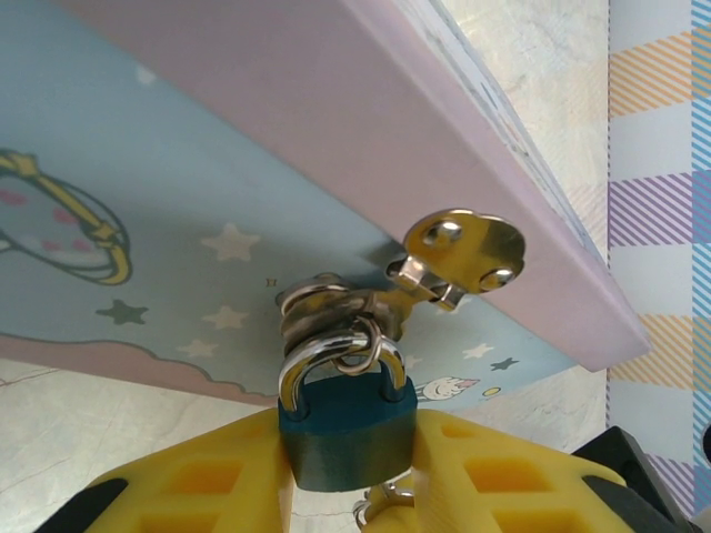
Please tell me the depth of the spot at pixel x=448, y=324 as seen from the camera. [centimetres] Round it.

The depth is 10 cm.

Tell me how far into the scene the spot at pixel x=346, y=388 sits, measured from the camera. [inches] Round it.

Its depth is about 3 in.

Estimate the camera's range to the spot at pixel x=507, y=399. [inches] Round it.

Close to 13 in.

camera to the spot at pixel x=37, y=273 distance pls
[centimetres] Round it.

Its depth is about 7 cm.

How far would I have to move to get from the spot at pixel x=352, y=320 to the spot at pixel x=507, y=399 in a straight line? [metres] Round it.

I'd say 0.30 m.

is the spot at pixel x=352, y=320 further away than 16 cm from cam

No

